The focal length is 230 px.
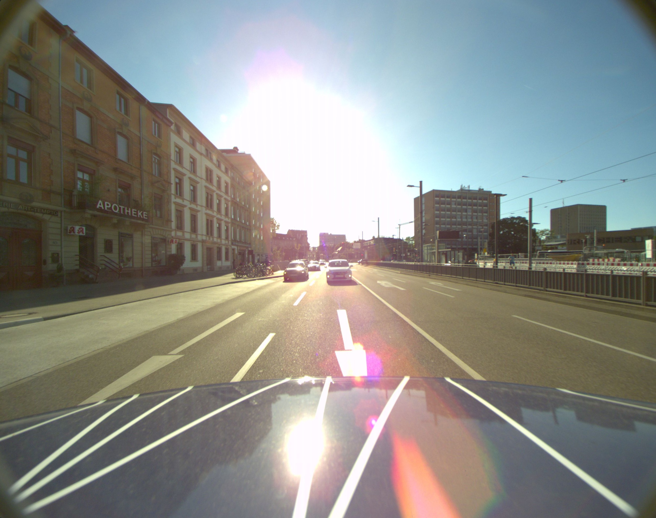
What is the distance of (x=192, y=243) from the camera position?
87.2 ft

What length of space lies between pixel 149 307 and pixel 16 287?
10395 millimetres

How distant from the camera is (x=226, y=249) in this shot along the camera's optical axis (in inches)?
1425

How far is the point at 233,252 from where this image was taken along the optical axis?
38517 millimetres

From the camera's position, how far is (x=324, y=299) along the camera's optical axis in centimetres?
934

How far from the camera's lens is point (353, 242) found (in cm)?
6482

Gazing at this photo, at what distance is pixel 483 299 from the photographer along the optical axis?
9.30 metres

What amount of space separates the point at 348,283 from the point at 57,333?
39.7ft

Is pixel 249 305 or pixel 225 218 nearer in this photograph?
pixel 249 305

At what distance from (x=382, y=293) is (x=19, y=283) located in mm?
18541

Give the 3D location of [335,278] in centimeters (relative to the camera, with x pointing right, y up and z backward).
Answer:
(37, -105, -1434)

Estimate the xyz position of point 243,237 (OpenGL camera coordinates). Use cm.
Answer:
(-1572, 436, -4232)

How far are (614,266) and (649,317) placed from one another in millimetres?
19214

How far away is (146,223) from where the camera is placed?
18.6 metres

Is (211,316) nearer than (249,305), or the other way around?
(211,316)

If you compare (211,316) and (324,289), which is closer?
(211,316)

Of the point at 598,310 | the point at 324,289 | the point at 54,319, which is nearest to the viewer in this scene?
the point at 54,319

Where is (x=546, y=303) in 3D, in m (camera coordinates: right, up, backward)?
(7.84, -1.51, -8.34)

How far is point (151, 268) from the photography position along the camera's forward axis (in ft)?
66.2

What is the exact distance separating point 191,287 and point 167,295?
2.46 metres

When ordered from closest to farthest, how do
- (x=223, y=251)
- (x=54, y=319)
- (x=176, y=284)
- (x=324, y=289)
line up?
(x=54, y=319) < (x=324, y=289) < (x=176, y=284) < (x=223, y=251)

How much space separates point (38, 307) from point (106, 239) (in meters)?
10.1

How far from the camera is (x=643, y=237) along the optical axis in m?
51.2
